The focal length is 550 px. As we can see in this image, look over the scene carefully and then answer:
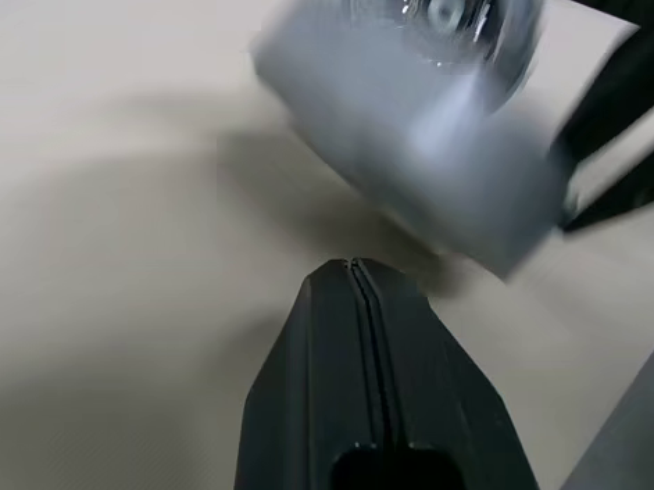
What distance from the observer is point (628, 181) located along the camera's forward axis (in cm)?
12.1

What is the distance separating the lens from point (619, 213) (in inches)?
4.84

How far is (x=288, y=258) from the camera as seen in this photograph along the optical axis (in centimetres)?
13.2

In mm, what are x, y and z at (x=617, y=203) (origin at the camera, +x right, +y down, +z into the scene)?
(64, -9, 122)

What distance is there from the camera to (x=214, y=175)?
0.499 ft

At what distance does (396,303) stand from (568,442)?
6.4 centimetres

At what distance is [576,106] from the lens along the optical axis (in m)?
0.12

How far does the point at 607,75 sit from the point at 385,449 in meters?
0.11

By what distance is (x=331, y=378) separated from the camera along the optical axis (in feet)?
0.21

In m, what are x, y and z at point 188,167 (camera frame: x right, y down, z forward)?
(-0.040, -0.022, 0.153)

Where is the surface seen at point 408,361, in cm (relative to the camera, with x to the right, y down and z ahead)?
(1.0, 1.4, 6.6)

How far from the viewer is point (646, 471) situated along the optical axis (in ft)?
2.97

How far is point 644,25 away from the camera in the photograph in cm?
12.5

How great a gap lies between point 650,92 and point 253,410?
119 mm

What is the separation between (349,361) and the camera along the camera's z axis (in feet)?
0.22
